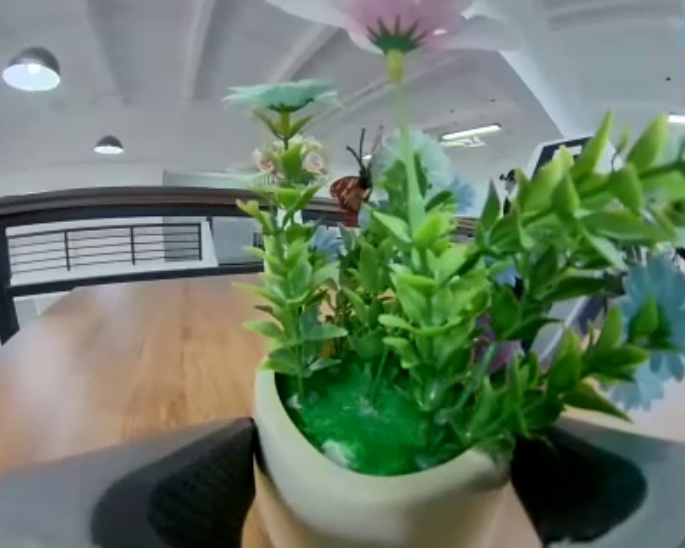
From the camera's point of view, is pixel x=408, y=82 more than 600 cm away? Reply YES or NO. NO
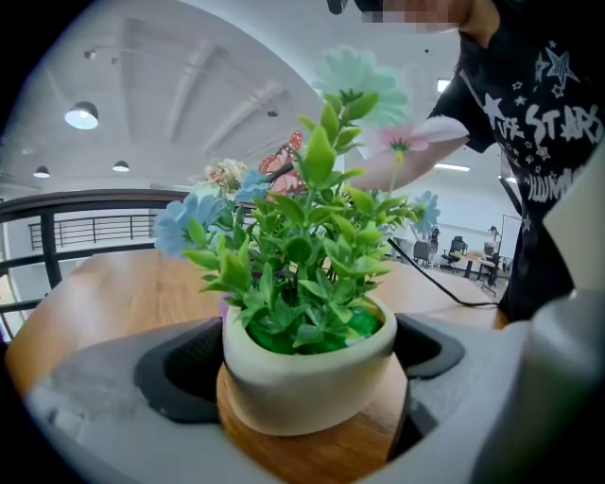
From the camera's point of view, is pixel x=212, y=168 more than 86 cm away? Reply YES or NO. NO
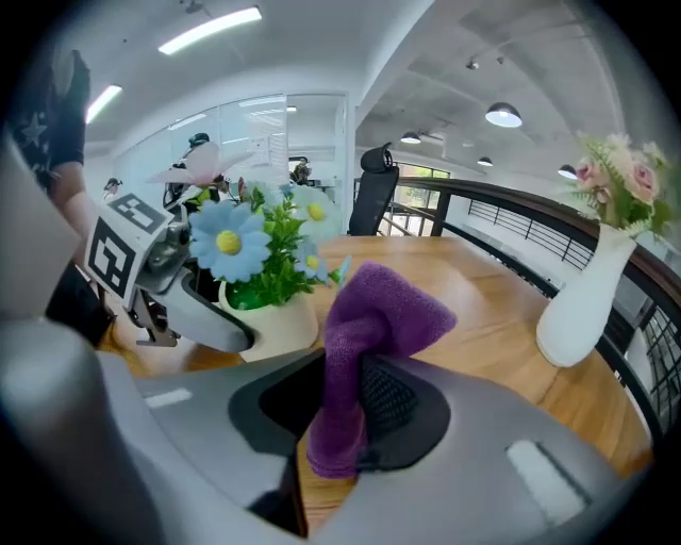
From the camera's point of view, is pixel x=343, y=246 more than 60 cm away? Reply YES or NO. NO
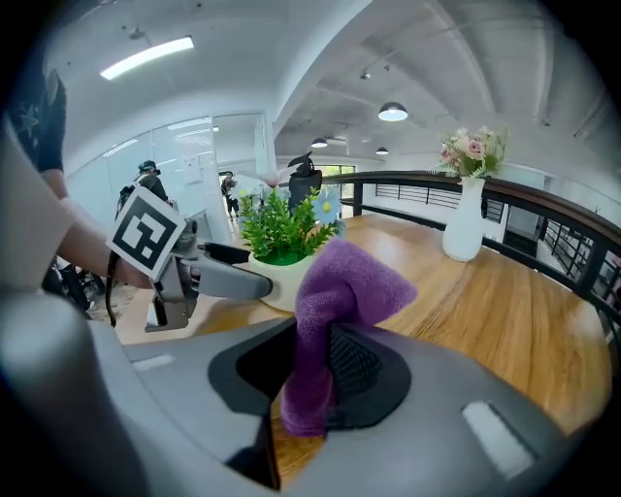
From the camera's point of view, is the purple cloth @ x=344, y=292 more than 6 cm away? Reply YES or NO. YES
